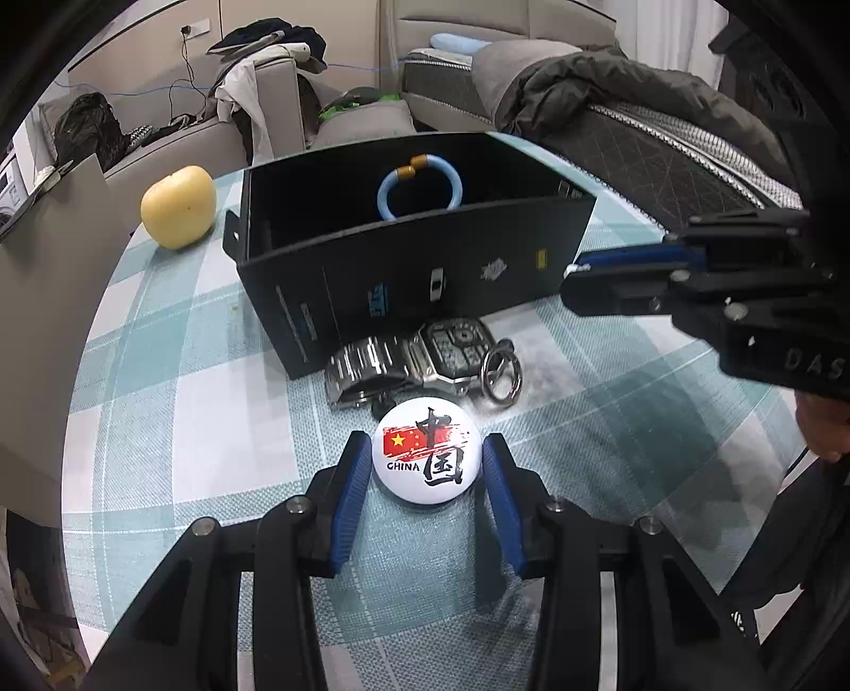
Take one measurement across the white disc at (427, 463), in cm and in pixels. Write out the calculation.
Physical span ≈ 4.1 cm
Edge pixels: (427, 397), (427, 504)
Span in the image = 504 − 397 = 107 px
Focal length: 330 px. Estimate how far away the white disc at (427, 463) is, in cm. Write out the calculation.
Distance from the camera = focal length × physical span / span in the image = 330 × 4.1 / 107 = 12.6 cm
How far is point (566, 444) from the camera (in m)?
0.139
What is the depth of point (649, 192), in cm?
48.2
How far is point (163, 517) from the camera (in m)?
0.106
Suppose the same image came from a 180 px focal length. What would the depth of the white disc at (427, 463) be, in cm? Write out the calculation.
Distance from the camera = focal length × physical span / span in the image = 180 × 4.1 / 107 = 6.9 cm
